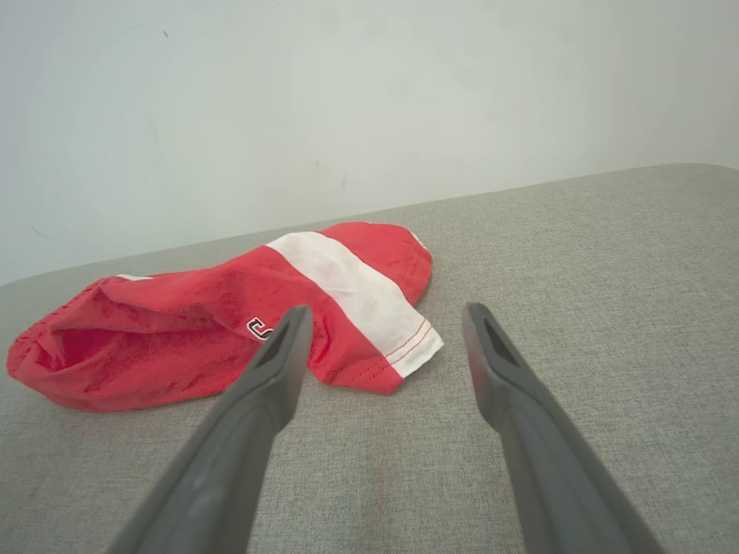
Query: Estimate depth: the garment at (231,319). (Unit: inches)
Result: 8.3in from the camera.
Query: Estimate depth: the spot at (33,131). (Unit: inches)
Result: 26.5in from the camera.
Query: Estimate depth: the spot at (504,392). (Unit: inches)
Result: 3.1in from the camera.
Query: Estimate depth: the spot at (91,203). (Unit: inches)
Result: 28.5in from the camera.
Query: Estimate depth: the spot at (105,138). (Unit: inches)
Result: 26.2in from the camera.
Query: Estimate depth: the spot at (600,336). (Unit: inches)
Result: 8.2in from the camera.
